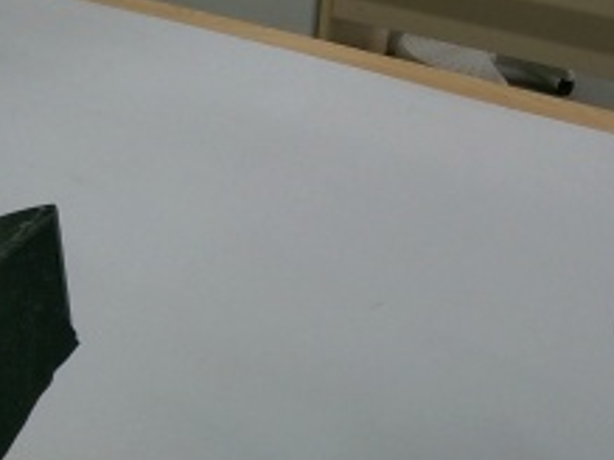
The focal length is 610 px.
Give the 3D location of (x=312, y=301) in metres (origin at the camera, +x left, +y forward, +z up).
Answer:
(-0.002, 0.233, -0.027)

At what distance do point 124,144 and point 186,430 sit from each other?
17.6cm

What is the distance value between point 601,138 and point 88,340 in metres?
0.313

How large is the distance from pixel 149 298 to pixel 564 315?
0.519 feet

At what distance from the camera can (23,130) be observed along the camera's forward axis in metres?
0.314

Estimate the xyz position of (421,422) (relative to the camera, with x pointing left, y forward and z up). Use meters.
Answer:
(-0.035, 0.194, -0.059)

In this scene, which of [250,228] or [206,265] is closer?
[206,265]

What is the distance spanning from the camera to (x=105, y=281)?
0.753ft

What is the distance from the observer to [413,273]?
251 millimetres

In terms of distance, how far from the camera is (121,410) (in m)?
0.187

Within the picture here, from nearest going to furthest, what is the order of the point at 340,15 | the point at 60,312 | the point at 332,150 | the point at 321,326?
1. the point at 60,312
2. the point at 321,326
3. the point at 332,150
4. the point at 340,15

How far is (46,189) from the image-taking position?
10.79 inches

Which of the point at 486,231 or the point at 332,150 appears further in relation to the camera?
the point at 332,150

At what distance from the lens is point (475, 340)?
0.225 metres

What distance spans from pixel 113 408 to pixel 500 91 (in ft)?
1.273

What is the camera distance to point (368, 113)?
0.368 meters

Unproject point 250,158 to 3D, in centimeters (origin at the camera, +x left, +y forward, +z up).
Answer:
(2.9, 31.3, 3.7)

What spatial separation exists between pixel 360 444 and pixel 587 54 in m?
1.364

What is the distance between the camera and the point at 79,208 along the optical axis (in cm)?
26.5

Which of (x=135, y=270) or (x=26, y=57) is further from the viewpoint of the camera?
(x=26, y=57)

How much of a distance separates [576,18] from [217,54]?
1130 millimetres

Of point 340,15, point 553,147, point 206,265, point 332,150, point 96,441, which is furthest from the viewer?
point 340,15

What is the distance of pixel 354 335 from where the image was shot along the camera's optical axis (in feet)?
0.724
